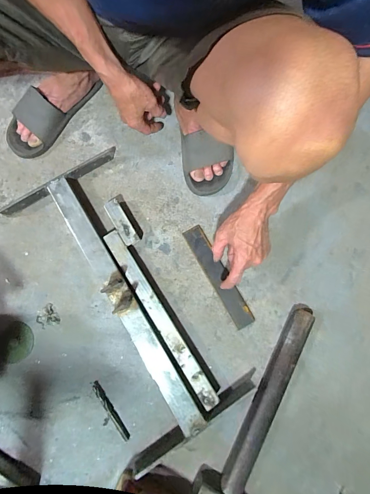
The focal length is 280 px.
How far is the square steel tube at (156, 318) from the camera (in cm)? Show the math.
Opposite edges: (109, 232), (213, 406)
Real size: about 37.6 cm
Apparent size = sqrt((213 - 109)^2 + (406 - 232)^2) = 203 px
Depth = focal length * real size / apparent size = 280 * 37.6 / 203 = 51.9 cm
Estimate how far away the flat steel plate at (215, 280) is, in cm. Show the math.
Opposite edges: (190, 228), (247, 326)
Real size: about 22.1 cm
Apparent size = sqrt((247 - 190)^2 + (326 - 228)^2) = 113 px
Depth = focal length * real size / apparent size = 280 * 22.1 / 113 = 54.8 cm
